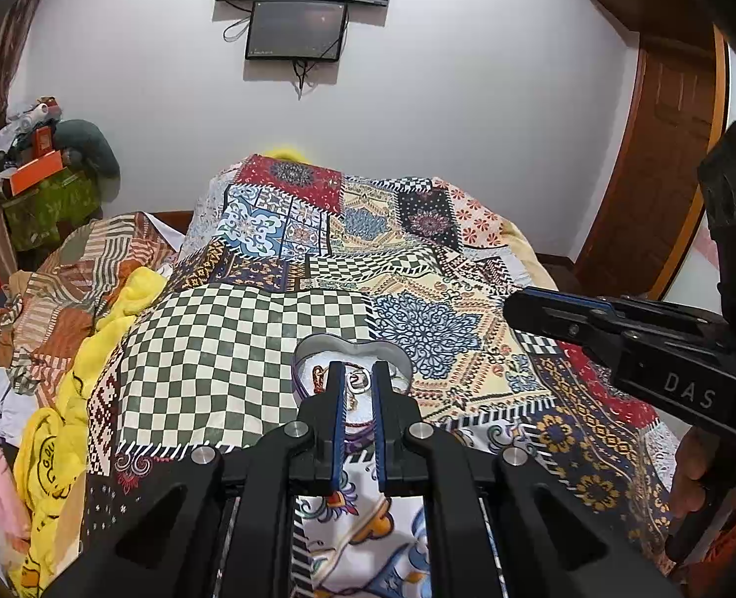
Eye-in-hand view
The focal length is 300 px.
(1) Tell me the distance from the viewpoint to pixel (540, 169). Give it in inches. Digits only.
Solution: 58.9
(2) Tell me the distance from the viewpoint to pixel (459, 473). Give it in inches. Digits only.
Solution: 2.5
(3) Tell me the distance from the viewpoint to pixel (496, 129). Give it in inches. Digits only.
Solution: 52.0
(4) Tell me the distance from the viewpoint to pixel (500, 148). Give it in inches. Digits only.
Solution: 54.9
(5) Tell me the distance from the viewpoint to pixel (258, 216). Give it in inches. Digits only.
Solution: 19.9
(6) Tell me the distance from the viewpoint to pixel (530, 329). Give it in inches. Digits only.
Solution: 4.9
